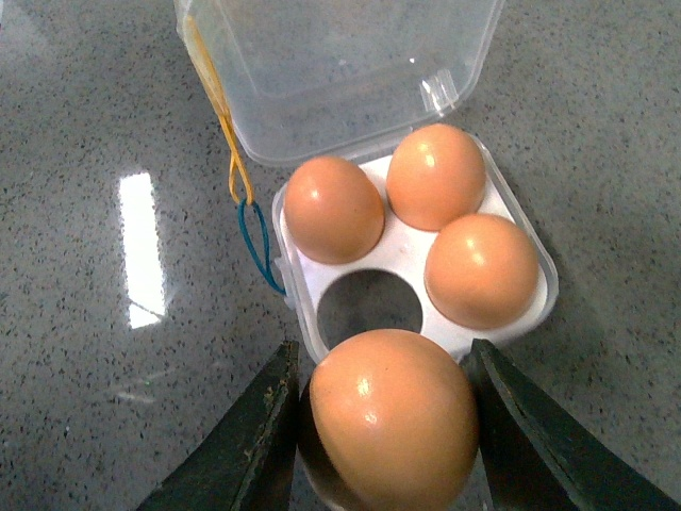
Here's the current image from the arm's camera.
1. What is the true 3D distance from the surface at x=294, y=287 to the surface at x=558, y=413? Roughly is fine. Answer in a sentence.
That's roughly 12 centimeters.
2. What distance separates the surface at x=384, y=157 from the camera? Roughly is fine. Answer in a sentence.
That's 20 centimeters.
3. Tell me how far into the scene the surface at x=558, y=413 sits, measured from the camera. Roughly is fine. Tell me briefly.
Looks like 7 centimeters.
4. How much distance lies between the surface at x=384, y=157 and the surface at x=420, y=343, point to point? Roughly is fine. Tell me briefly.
About 13 centimeters, straight-line.
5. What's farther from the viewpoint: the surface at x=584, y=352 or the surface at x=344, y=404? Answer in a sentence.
The surface at x=584, y=352 sits farther back.
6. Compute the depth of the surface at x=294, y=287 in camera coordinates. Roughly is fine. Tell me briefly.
Depth: 17 centimeters.
